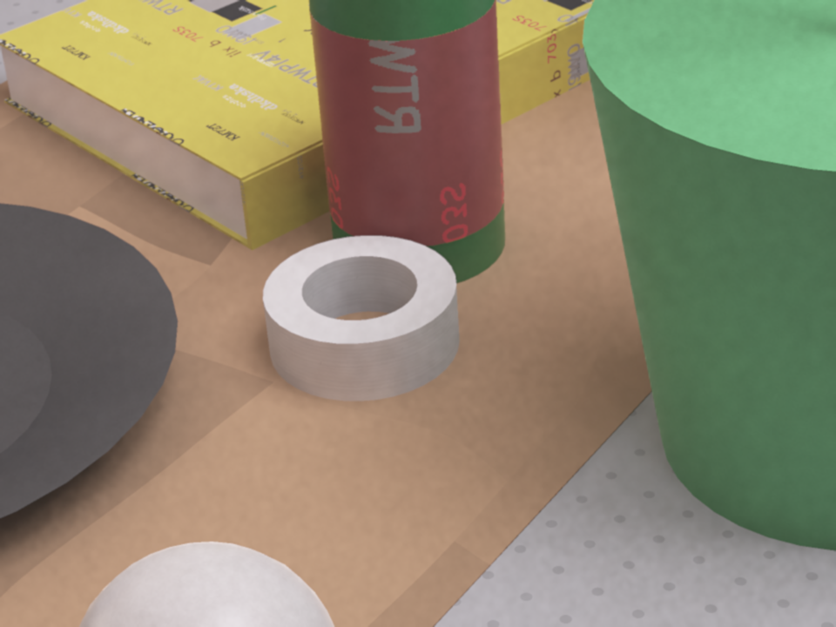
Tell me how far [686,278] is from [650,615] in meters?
0.08

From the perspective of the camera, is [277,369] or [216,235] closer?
[277,369]

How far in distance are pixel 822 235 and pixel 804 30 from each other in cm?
6.2

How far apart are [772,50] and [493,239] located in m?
0.16

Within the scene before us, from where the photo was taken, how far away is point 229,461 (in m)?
0.49

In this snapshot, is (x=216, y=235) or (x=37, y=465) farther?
(x=216, y=235)

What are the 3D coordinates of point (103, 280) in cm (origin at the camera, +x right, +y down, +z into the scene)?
(-9.0, -0.9, 54.1)

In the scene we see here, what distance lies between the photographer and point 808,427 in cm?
42.3

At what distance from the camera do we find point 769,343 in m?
0.41

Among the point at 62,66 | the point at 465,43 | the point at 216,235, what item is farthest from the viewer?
the point at 62,66

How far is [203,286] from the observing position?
559 mm

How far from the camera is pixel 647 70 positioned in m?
0.41

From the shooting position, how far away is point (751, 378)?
42.1 cm

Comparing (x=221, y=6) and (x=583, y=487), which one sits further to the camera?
(x=221, y=6)

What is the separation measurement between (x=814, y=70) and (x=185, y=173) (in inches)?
9.57

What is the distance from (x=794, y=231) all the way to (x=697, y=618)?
0.328 feet

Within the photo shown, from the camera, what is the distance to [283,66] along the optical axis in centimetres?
62.0

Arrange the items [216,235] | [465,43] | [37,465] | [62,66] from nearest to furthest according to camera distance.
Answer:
1. [37,465]
2. [465,43]
3. [216,235]
4. [62,66]

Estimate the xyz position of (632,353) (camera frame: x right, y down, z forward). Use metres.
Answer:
(0.059, 0.011, 0.519)

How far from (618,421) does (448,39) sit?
112 mm

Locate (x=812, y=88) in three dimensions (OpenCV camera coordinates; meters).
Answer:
(0.083, -0.048, 0.400)

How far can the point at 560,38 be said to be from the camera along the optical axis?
2.077ft

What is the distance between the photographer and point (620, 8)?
43.7 cm
